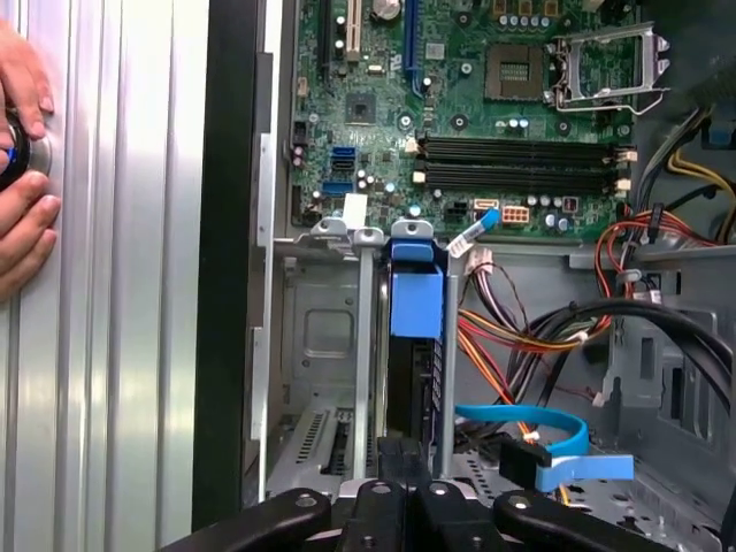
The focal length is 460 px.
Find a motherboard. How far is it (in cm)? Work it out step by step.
Location: (428, 112)
Edges: (293, 114), (631, 121)
Apparent span = sqrt((631 - 293)^2 + (121 - 114)^2) = 338 px
True span: about 24.6 cm
Distance = focal length * true span / apparent span = 460 * 24.6 / 338 = 33.5 cm
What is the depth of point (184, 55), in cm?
34.7
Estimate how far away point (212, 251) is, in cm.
17.4
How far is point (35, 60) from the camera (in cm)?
33.9
